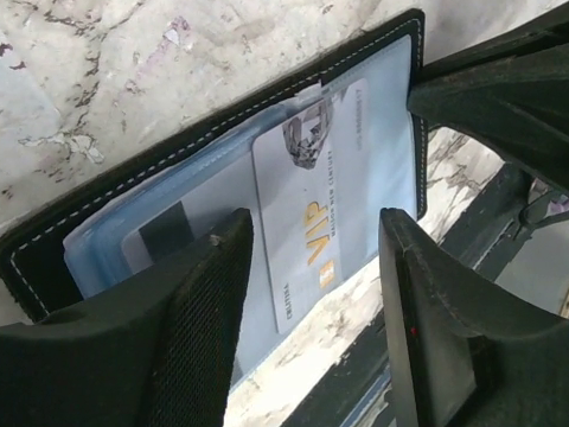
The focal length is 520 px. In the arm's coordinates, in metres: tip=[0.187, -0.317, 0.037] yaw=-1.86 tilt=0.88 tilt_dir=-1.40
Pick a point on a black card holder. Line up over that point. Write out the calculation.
Black card holder: at (26, 254)
Going straight down, the gripper lands at: (273, 195)
Error right in the picture ≈ -0.067 m
Error up in the picture ≈ 0.017 m, after correcting for the viewing angle (in raw pixels, the point is below the landing spot)
Picture right, in the arm's axes = (cos(yaw), sin(yaw)) = (cos(-1.86), sin(-1.86)) = (-0.285, -0.958)
Picture up, in the arm's axes = (-sin(yaw), cos(yaw)) = (0.958, -0.285)
Move = error right × picture right + error up × picture up = -0.067 × (-0.285, -0.958) + 0.017 × (0.958, -0.285) = (0.035, 0.059) m
New position = tip + move = (0.187, -0.317) + (0.035, 0.059) = (0.222, -0.258) m
Distance to move = √(0.035² + 0.059²) = 0.069 m
Lined up before the move (within 0.02 m)? 0.069 ≥ 0.02, so no
